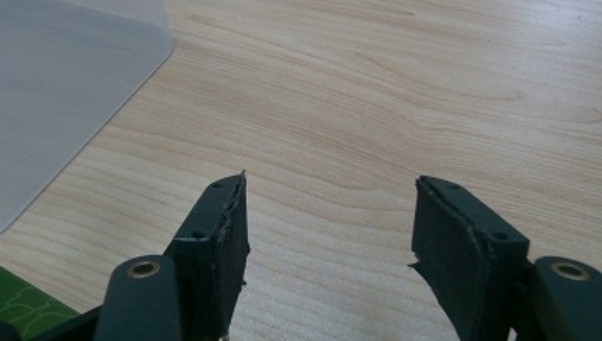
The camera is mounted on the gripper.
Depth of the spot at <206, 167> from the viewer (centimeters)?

About 17.6 centimeters from the camera.

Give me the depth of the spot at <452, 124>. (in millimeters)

It's roughly 195 millimeters from the lens.

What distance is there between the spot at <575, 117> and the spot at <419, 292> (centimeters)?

approx 14.1 centimeters

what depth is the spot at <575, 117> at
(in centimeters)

It's about 19.9 centimeters away.

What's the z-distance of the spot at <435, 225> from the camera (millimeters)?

It's about 89 millimeters away.

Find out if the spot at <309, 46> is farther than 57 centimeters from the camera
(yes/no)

No

